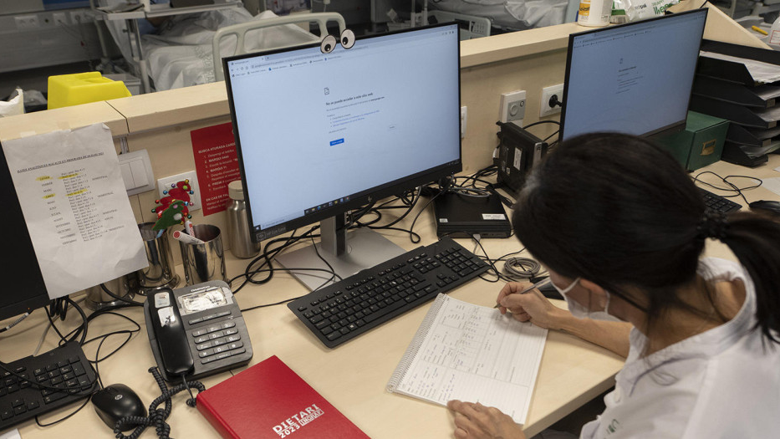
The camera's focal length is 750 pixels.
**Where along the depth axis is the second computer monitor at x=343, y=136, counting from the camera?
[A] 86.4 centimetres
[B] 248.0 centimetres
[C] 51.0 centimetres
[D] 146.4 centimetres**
[D]

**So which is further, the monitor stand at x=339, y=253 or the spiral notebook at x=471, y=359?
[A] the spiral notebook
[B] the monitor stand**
[B]

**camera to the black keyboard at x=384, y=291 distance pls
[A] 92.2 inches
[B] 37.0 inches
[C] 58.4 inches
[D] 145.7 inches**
[C]

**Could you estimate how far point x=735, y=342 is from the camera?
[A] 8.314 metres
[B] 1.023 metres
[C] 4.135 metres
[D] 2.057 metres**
[B]

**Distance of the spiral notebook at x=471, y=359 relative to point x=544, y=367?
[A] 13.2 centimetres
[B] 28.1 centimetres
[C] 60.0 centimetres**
[A]

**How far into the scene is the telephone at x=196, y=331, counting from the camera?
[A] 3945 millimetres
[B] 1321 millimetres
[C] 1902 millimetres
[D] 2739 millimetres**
[B]

